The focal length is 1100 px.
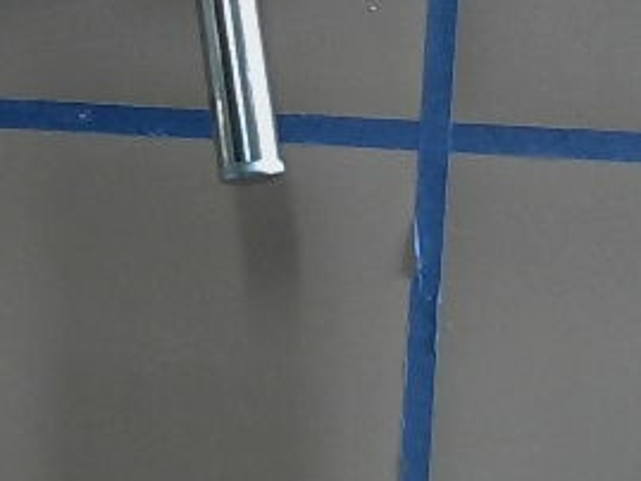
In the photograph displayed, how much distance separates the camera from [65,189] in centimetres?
37.5

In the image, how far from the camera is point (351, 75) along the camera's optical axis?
1.188ft

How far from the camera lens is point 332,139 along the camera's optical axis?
14.34 inches

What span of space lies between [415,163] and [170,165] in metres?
0.082

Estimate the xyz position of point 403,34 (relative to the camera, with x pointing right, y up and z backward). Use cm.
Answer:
(2.8, 6.8, -35.9)

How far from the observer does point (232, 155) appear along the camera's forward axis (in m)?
0.312

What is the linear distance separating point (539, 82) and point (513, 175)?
32 millimetres

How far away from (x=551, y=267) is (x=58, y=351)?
0.550 ft

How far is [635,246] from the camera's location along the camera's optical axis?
1.166ft

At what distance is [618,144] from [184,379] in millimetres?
164

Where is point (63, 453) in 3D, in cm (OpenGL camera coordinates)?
(-8.7, -7.2, -38.0)

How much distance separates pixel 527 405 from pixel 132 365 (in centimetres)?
13.2

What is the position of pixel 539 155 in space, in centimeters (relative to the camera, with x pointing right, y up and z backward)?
(7.2, 2.8, -35.7)

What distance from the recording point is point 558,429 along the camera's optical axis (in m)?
0.362

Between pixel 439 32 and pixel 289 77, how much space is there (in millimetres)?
52

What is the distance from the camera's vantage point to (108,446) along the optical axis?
1.242 feet

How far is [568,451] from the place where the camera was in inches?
14.24

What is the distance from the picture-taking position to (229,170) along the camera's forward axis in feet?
1.022
